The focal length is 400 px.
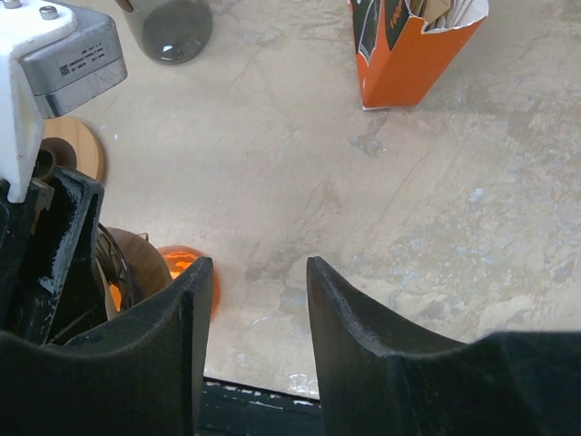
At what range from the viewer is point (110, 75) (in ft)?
0.480

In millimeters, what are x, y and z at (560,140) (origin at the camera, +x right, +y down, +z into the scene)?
(247, -71, 377)

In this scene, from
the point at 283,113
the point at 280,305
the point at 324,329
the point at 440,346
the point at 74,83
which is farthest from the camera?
the point at 283,113

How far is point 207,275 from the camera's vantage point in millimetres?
127

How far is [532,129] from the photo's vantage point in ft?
1.249

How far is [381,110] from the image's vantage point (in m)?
0.399

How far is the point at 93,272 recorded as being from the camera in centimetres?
18.0

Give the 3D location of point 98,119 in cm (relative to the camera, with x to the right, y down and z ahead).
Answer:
(-21.7, -11.2, 43.2)

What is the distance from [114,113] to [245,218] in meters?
0.196

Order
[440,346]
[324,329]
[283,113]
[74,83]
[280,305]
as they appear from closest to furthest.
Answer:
[440,346] → [324,329] → [74,83] → [280,305] → [283,113]

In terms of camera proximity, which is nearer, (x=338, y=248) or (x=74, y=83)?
(x=74, y=83)

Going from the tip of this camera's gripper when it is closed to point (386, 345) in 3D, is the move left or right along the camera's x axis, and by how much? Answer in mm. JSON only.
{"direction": "right", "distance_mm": 29}

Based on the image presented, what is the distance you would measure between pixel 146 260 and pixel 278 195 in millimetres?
173

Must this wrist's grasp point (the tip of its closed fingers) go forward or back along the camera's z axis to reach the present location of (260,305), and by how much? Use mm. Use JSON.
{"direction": "forward", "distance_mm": 230}

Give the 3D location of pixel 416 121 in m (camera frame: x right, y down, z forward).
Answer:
(0.122, -0.094, 0.394)

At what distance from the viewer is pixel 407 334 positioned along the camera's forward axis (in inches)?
3.03

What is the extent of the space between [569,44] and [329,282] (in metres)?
0.416

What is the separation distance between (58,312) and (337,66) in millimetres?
348

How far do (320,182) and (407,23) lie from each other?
16.3cm

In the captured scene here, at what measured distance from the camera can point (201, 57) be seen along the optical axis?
43.1 cm

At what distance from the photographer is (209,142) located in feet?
1.355

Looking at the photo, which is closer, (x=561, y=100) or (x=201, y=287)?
(x=201, y=287)

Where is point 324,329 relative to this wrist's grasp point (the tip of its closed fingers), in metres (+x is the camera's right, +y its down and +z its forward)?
(0.021, 0.012, -0.043)

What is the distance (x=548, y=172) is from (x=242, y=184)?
28.5cm

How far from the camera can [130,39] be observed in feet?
1.460

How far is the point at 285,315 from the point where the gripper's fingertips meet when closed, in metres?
0.238

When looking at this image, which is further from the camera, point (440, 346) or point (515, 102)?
point (515, 102)
